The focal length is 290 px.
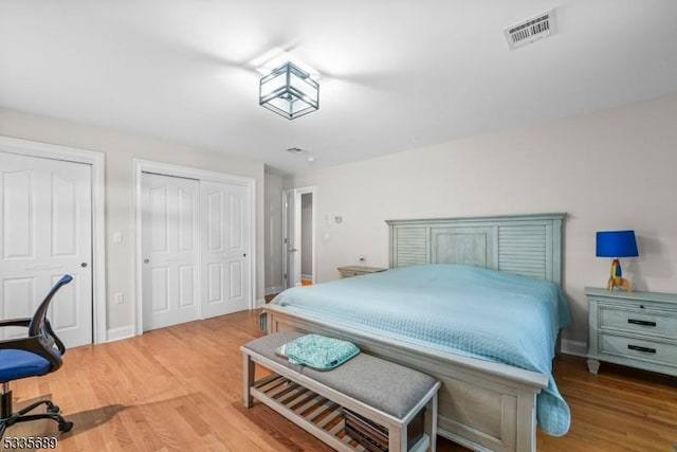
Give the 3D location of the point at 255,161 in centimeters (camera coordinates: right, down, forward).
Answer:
(-132, -103, 456)

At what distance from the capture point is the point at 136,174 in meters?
3.40

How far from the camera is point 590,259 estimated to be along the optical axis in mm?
2744

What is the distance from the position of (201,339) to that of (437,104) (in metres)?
3.48

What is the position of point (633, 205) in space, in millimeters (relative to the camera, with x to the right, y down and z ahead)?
(2641, -180, 2568)

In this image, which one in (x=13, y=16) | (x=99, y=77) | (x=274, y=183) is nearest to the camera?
(x=13, y=16)

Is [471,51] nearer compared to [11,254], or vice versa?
[471,51]

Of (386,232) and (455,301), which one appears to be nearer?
(455,301)

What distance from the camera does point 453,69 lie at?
205 centimetres

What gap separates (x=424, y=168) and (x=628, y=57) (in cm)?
213

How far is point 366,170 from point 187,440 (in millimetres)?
3763

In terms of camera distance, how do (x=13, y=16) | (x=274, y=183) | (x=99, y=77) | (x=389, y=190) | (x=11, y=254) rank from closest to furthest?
1. (x=13, y=16)
2. (x=99, y=77)
3. (x=11, y=254)
4. (x=389, y=190)
5. (x=274, y=183)

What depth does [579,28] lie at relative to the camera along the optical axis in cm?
163

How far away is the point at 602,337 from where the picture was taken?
7.84ft

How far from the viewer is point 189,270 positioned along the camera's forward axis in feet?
12.9

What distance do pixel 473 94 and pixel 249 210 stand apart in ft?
11.1

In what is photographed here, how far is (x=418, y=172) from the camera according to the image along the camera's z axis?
3924 millimetres

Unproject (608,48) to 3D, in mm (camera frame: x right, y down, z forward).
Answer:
(1696, -1115, 1798)

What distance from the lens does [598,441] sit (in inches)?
64.3

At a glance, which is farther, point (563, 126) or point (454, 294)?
point (563, 126)

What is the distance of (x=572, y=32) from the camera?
166 cm

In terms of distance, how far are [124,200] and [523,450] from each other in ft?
13.5

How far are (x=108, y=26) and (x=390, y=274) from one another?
3.04 m
